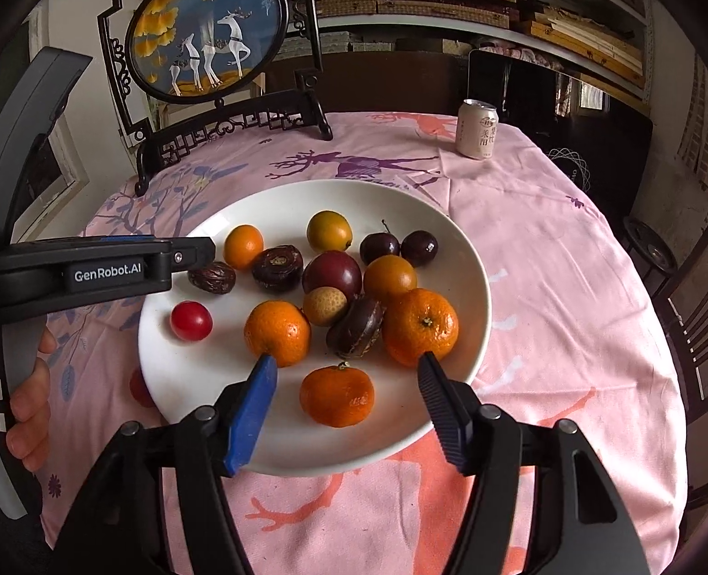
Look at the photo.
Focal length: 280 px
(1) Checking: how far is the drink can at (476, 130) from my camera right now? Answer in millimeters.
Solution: 344 mm
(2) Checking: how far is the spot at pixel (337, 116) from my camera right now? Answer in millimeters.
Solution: 545 mm
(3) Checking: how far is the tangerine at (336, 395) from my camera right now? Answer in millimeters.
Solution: 129 mm
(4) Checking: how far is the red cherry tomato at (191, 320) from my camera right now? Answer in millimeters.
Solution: 167 mm
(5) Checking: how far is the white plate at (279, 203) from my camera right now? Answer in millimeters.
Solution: 263 mm
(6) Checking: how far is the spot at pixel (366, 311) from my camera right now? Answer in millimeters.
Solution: 149 mm
